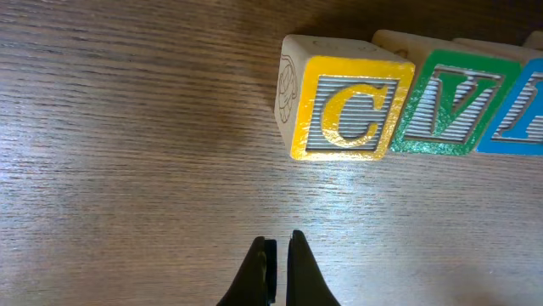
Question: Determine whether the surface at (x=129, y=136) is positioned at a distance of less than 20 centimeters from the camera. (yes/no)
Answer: yes

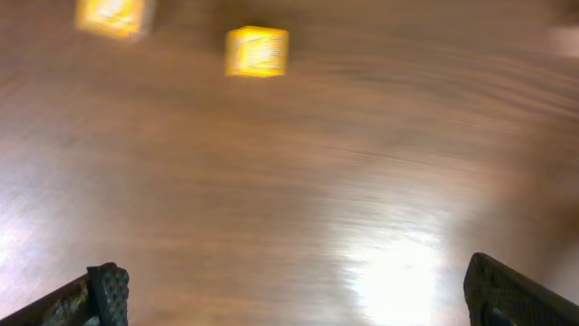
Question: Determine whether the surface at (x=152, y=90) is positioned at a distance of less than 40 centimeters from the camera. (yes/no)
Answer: yes

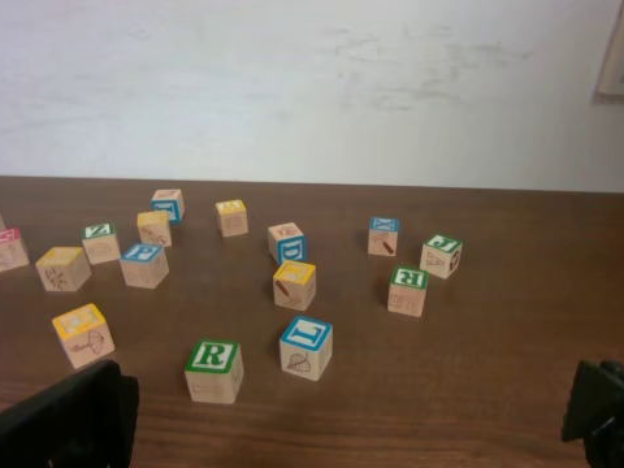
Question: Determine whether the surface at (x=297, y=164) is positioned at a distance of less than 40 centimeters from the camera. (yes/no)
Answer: no

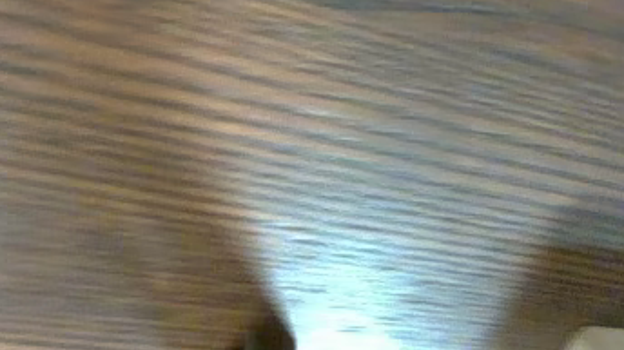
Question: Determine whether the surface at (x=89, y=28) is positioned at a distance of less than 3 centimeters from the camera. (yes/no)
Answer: no

